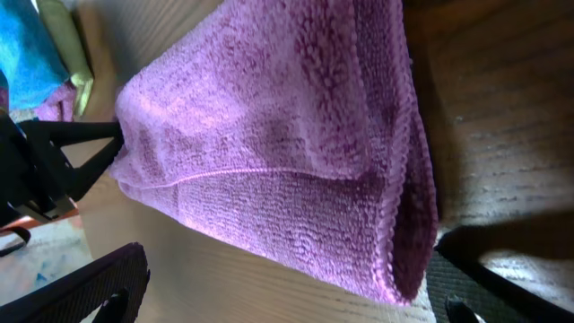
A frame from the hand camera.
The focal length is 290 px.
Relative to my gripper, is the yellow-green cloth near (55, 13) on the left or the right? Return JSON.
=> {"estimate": "left"}
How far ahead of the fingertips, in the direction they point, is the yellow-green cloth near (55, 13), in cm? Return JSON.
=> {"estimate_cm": 31.0}
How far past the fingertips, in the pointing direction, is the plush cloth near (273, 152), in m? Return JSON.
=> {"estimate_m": 0.026}
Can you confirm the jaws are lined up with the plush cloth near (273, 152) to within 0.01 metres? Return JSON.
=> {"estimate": false}
